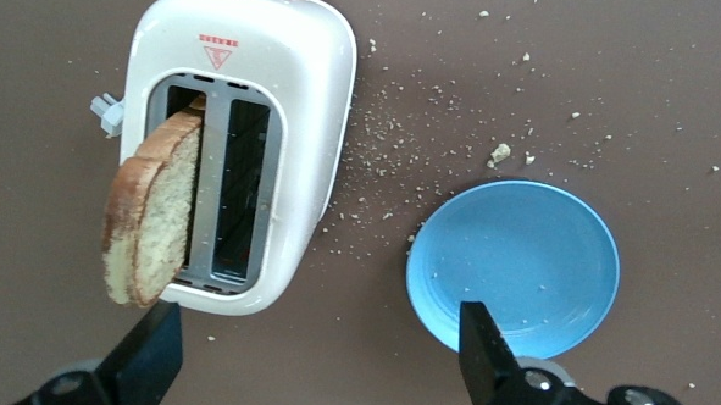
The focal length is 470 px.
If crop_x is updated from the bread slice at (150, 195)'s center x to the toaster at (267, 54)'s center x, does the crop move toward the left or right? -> right
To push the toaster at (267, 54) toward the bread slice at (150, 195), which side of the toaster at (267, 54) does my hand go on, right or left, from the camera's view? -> right
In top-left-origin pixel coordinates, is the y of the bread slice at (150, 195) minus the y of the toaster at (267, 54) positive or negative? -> positive
